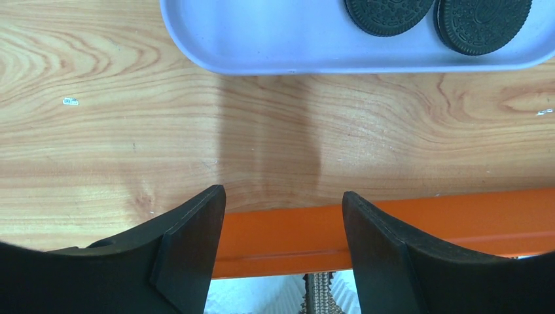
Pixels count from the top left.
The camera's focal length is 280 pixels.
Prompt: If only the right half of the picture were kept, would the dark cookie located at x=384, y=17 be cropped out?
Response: no

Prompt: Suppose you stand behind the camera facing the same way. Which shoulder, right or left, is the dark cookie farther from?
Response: left

